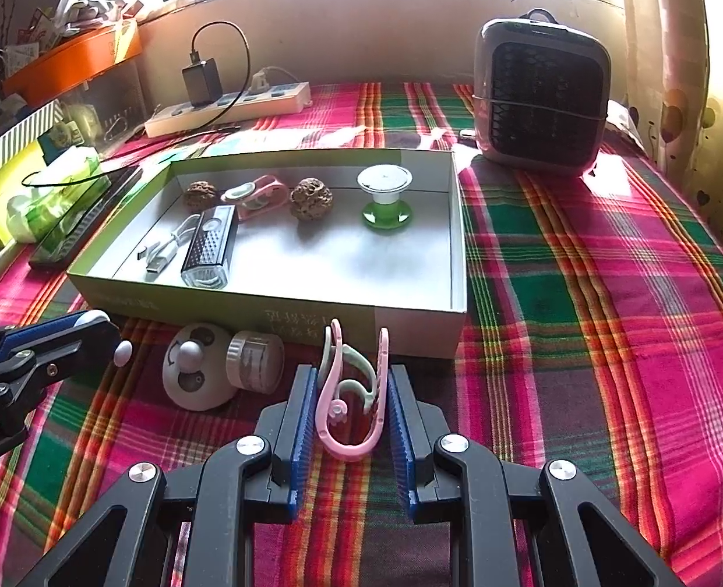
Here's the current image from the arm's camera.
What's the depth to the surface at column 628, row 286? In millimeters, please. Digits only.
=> 185
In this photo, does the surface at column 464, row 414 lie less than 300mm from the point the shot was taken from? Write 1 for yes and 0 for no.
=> 1
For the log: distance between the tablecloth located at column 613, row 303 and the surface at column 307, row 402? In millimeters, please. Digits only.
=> 187
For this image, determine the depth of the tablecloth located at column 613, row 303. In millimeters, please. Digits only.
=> 178
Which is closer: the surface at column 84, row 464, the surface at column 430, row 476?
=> surface at column 430, row 476
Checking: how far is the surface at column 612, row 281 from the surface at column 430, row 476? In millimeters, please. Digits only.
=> 192
